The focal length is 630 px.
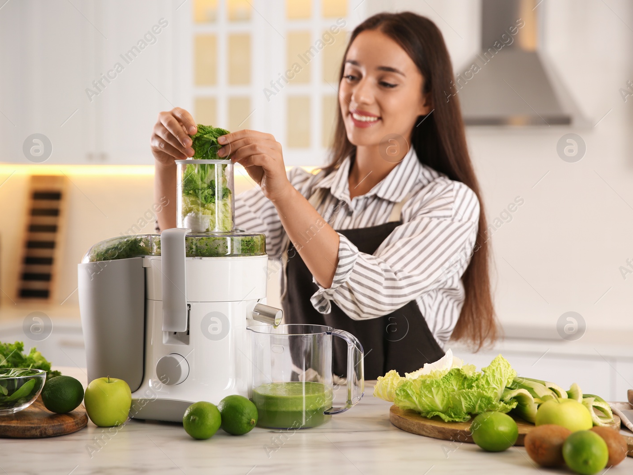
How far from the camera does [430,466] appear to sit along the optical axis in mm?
763

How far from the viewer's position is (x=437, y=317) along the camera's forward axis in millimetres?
1485

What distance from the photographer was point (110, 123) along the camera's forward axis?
8.91ft

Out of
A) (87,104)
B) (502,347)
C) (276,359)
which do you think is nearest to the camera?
(276,359)

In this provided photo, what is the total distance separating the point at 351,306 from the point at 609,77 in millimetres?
1838

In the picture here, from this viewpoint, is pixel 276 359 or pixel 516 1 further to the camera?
pixel 516 1

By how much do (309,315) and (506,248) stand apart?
1407 millimetres

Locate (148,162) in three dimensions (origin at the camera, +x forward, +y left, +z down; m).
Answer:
(2.70, 0.72, -0.32)

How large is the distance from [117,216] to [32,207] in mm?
469

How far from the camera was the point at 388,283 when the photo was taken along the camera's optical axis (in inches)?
48.6

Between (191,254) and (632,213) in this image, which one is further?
(632,213)

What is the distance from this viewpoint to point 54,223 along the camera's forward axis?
10.4 ft

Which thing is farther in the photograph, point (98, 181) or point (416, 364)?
point (98, 181)

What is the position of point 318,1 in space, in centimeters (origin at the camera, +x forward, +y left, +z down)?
(252, -1, -95)

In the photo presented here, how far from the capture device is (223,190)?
3.10 feet

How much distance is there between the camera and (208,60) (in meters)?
2.64

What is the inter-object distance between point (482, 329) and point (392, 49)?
712mm

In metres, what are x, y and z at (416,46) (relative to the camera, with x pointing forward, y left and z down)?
(1.47, -0.23, -0.44)

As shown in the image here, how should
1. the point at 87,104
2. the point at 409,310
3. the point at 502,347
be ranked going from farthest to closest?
the point at 87,104
the point at 502,347
the point at 409,310

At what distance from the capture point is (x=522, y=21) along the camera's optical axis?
250 cm

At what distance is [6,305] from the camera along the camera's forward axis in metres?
3.05

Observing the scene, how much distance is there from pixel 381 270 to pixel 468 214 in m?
0.30

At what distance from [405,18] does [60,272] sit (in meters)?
2.39
